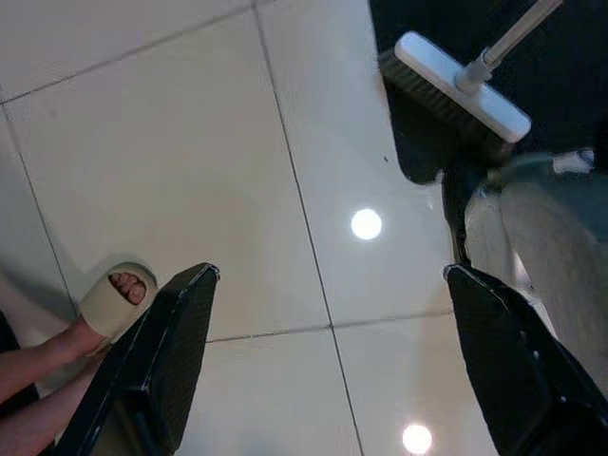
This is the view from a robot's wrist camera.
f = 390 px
Work out how far the spot at (414, 49) is from the camera's viewpoint. (Unit: inches)
Approximately 21.0 inches.

Q: distance between the spot at (414, 49) and the spot at (426, 304)? (Unit: inches)
It comes to 15.1 inches.

Please identify which of the spot at (492, 285) and the spot at (95, 422) is nearest the camera.
It looks like the spot at (95, 422) is nearer.

The spot at (133, 359) is how far from the camera? (Unit: inches)
Close to 2.8 inches.

which of the spot at (533, 373) and the spot at (426, 304) does the camera see from farther away
It's the spot at (426, 304).

How far is the spot at (533, 373) located from the spot at (327, 374)? (Unit: inches)
Around 25.6 inches.

